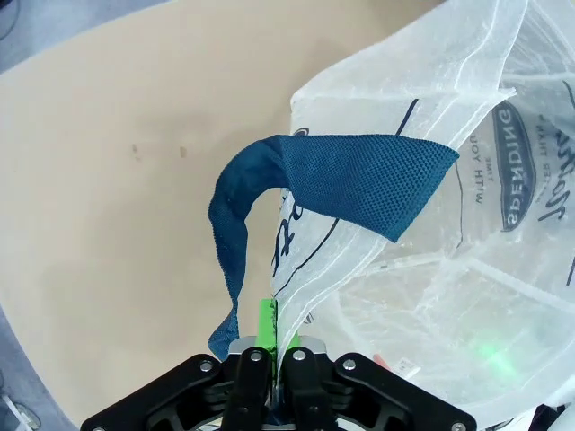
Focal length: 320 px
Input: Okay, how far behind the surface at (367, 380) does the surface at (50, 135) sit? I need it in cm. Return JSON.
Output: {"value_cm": 22.2}
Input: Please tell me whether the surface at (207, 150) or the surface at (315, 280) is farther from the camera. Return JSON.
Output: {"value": "surface at (207, 150)"}
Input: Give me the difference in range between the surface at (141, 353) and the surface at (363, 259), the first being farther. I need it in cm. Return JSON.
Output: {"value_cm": 29.2}
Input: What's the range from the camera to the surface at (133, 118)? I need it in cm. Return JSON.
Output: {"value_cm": 33.2}
